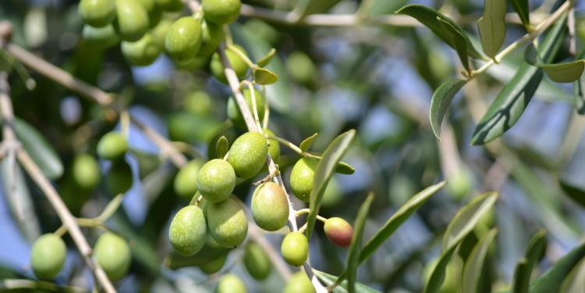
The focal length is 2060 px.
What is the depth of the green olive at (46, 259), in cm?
106.6
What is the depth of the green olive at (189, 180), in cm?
110.3
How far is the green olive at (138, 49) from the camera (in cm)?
108.8
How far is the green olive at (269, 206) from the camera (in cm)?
89.2
